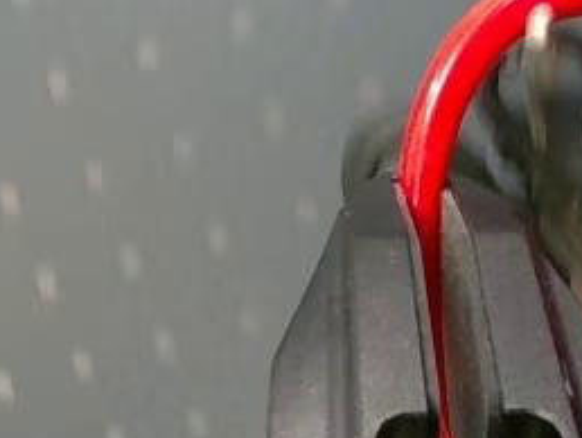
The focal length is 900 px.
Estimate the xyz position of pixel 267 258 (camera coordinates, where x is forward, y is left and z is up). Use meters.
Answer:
(0.218, 0.005, -0.009)

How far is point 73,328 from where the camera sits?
0.793ft

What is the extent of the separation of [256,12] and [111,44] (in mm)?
40

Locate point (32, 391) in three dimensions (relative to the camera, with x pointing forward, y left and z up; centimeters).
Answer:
(25.0, 6.9, -4.6)

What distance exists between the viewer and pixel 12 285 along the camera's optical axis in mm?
248

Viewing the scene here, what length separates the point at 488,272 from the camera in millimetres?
99

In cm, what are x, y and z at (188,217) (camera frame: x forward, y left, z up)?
(22.5, 2.5, 0.0)

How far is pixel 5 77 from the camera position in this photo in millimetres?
241

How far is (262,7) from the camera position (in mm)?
211

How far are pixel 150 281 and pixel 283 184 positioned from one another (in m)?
0.045

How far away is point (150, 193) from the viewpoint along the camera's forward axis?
0.749 feet

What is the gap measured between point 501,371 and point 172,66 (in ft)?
0.504

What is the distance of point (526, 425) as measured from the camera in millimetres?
83

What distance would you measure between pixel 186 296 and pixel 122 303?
0.060ft

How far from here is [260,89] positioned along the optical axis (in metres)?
0.213

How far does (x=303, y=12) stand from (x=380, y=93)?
27 mm

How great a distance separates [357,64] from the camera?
203mm

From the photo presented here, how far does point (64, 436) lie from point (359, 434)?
18.3cm
